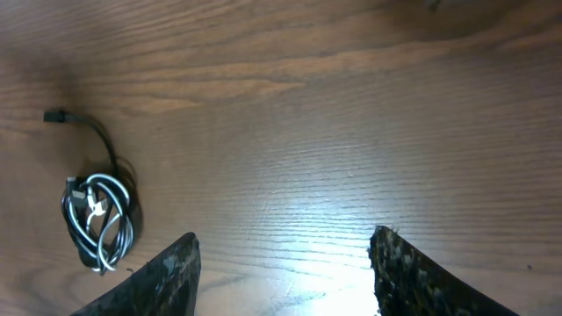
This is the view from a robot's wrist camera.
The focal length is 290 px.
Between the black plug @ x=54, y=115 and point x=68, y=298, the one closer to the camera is the black plug @ x=54, y=115.
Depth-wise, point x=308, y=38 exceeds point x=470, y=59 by 1.4 inches.
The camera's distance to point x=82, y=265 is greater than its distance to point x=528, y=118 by 7.0 inches.
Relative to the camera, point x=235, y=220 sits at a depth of 11.2 inches.
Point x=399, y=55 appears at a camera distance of 8.5 inches.
